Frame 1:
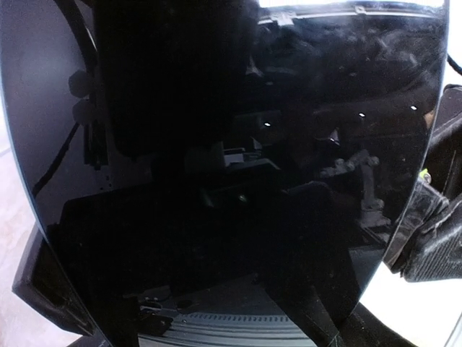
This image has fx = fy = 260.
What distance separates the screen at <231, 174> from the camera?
1.9 inches
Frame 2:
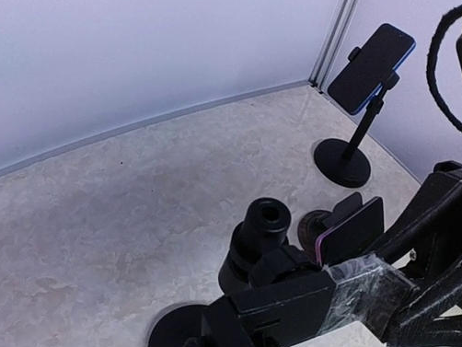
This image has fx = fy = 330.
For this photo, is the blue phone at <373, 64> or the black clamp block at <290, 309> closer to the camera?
the black clamp block
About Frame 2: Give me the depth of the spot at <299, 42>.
26.6 inches
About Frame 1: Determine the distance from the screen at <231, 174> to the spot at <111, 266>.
1.5 inches
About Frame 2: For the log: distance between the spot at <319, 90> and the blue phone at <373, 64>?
16.4 inches
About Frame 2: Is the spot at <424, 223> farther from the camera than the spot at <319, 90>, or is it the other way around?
the spot at <319, 90>
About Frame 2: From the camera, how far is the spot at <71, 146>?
19.3 inches
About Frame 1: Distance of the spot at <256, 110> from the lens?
1.7 inches
